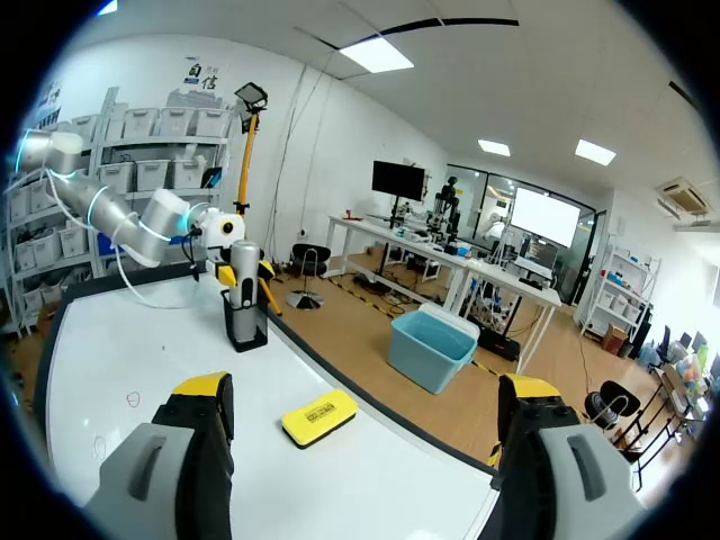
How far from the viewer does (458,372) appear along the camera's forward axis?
1.591 m

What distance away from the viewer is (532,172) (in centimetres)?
407.8

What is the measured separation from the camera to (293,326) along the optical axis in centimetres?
177.6

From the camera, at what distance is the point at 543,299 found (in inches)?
49.49

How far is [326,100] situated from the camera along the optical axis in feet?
8.146

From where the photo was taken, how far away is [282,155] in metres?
2.405

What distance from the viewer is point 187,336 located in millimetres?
369

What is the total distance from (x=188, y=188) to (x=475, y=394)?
257.8 centimetres

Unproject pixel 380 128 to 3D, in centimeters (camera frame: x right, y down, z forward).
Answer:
(24.5, -240.8, 336.5)

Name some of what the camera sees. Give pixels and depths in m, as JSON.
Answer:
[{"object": "eraser", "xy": [320, 415], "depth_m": 0.276}]

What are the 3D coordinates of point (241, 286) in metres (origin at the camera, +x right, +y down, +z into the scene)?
(-0.203, 0.018, 0.348)

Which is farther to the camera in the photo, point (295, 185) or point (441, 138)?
point (441, 138)

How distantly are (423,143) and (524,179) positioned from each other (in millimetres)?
2516

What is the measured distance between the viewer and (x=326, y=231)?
3.320m

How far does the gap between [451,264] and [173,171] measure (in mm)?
2255

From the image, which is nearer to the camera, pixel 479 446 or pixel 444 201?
pixel 479 446

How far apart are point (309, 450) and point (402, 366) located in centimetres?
133.9
